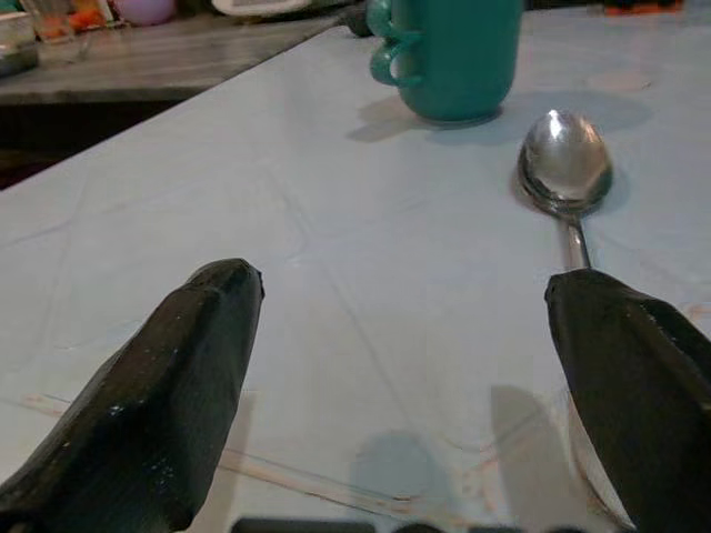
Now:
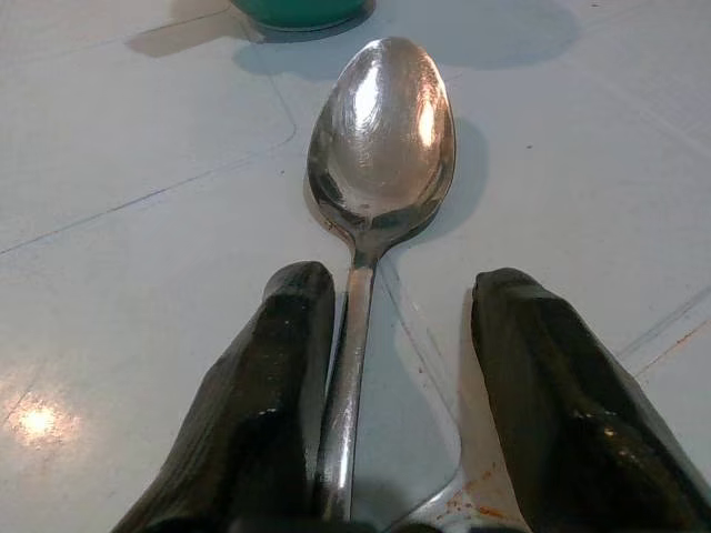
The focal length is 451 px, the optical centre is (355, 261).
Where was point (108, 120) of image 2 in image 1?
[364, 174]
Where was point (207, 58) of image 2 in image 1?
[407, 140]
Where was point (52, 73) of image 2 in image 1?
[310, 155]
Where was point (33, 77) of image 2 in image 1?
[298, 158]
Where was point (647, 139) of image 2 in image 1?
out of view
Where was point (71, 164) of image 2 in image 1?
[357, 195]
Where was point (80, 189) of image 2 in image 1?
[372, 205]
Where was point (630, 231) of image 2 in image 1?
out of view
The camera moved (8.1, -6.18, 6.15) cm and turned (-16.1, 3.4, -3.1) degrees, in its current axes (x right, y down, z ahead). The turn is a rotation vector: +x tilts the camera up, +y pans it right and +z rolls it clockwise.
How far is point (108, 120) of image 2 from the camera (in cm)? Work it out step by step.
Same point in image 1: (364, 174)
Lens distortion: small
With the camera's turn undone = (364, 174) rotated by (16.1, -3.4, 3.1) degrees = (345, 31)
Disparity in x = 345 − 108 = 237 px
Pixels from centre = 345 − 355 = -10 px
Depth = (focal length × move right − pixels from centre × move ahead) / disparity = (451 × 8.1 − (-10) × 6.15) / 237 = (3653.1 − (-61.5)) / 237 = 3714.6 / 237 = 15.7 cm
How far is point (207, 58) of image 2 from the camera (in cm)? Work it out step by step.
Same point in image 1: (407, 140)
Lens distortion: small
With the camera's turn undone = (407, 140) rotated by (16.1, -3.4, 3.1) degrees = (396, -7)
Disparity in x = 396 − 207 = 189 px
Pixels from centre = 396 − 355 = 41 px
Depth = (focal length × move right − pixels from centre × move ahead) / disparity = (451 × 8.1 − 41 × 6.15) / 189 = (3653.1 − 252.15) / 189 = 3400.95 / 189 = 18.0 cm
